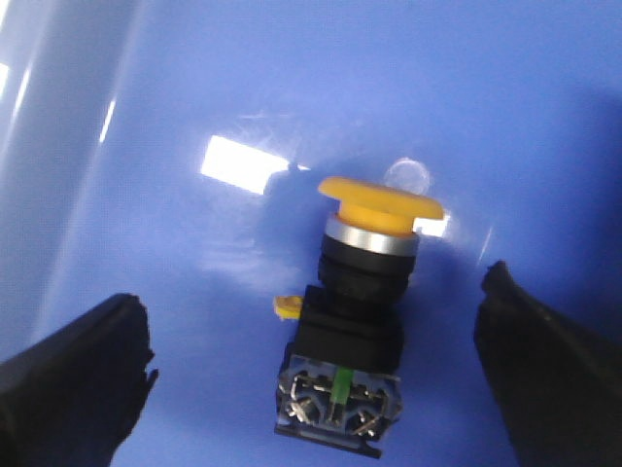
camera range to the surface at (383, 133) = 16 cm
camera depth of the surface at (564, 92) = 16 cm
dist the surface at (437, 67) to the surface at (606, 420) = 12 cm
the surface at (606, 420) distance to camera = 7 cm
the surface at (564, 92) to the surface at (409, 186) straight line = 6 cm
